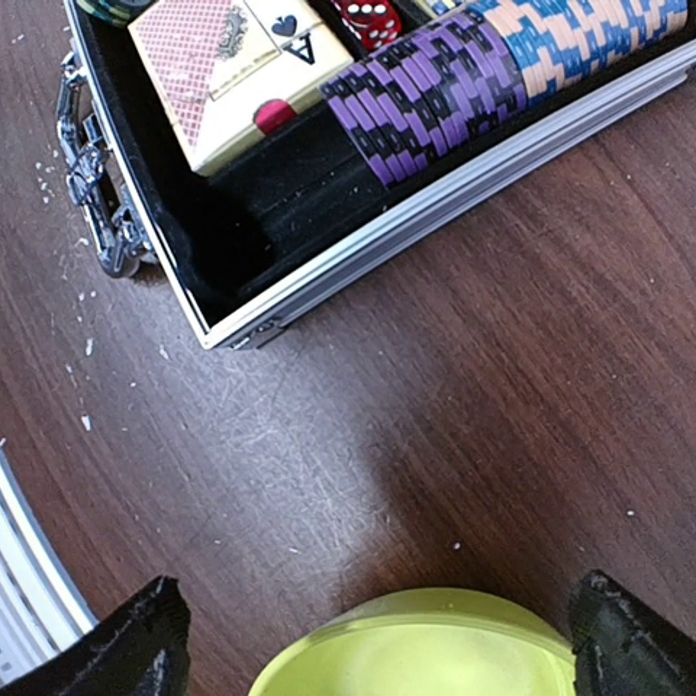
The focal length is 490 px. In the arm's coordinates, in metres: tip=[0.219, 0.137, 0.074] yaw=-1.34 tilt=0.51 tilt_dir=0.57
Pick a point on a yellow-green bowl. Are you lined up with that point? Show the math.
Yellow-green bowl: at (416, 641)
Going straight down, the gripper lands at: (415, 519)
Gap right in the image ≈ 0.001 m
Gap up in the image ≈ -0.047 m
Image right, in the arm's axes = (cos(yaw), sin(yaw)) = (cos(-1.34), sin(-1.34)) = (0.229, -0.973)
Image up, in the arm's axes = (-sin(yaw), cos(yaw)) = (0.973, 0.229)
Move = gap right × image right + gap up × image up = 0.001 × (0.229, -0.973) + (-0.047) × (0.973, 0.229) = (-0.046, -0.012) m
Target = tip + move = (0.219, 0.137) + (-0.046, -0.012) = (0.173, 0.125) m
Distance to move = √((-0.046)² + (-0.012)²) = 0.048 m
Lined up (within 0.02 m)? 0.048 ≥ 0.02, so no
